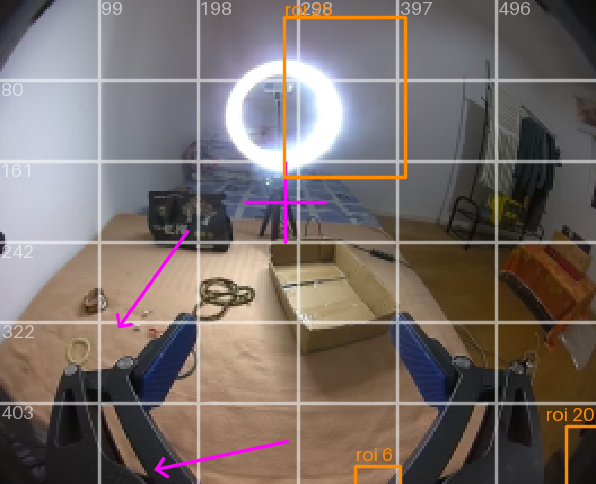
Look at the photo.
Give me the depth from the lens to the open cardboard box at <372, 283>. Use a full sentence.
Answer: The range from the camera to the open cardboard box at <372, 283> is 16.4 in.
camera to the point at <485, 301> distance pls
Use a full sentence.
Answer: Along the camera's viewing axis, the point at <485, 301> is 37.1 in out.
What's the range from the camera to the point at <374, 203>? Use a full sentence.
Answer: The point at <374, 203> appears at a camera distance of 74.8 in.
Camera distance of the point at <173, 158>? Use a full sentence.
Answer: The distance from the camera to the point at <173, 158> is 42.1 in.
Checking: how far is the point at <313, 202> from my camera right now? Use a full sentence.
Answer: Seen from the camera, the point at <313, 202> lies at a depth of 41.3 in.
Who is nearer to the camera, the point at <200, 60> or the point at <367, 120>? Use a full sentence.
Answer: In this photo, of the point at <200, 60> and the point at <367, 120>, the one closer to the camera is the point at <200, 60>.
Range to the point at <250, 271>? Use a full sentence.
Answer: In camera coordinates, the point at <250, 271> has a depth of 20.1 in.
